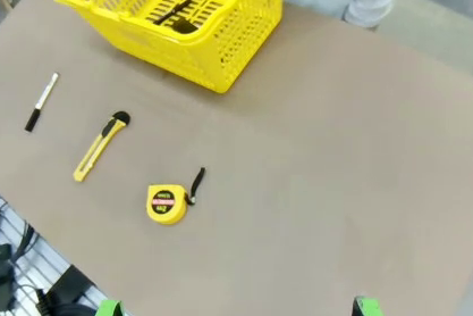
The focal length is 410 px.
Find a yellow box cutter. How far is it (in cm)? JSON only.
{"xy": [119, 121], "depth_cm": 69.5}
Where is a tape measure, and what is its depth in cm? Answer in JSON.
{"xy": [168, 200], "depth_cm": 60.4}
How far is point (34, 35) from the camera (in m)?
0.87
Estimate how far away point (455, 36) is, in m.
1.65
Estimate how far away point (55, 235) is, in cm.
65.4
